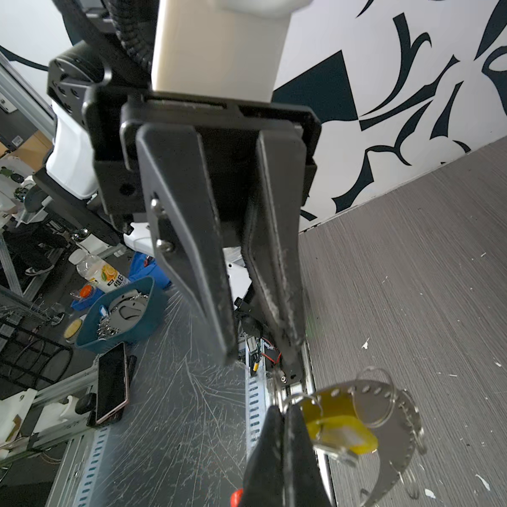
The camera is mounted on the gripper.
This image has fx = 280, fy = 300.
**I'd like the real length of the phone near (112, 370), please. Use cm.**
It's 15.7 centimeters long.

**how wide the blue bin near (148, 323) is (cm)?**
roughly 25.8 centimeters

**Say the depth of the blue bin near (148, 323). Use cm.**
Approximately 71.2 centimeters.

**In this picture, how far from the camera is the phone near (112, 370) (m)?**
The phone near (112, 370) sits about 0.671 meters away.

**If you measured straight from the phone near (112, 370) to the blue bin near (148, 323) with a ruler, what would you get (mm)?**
approx 124 millimeters

